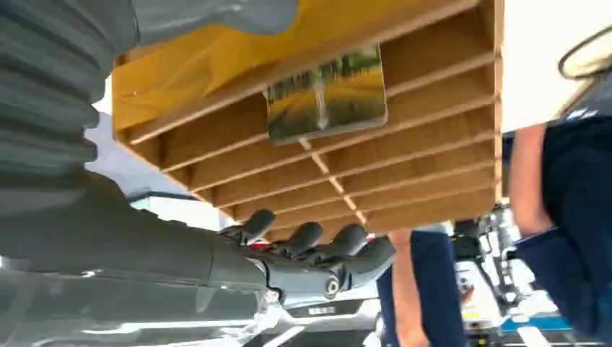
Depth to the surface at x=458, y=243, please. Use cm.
180
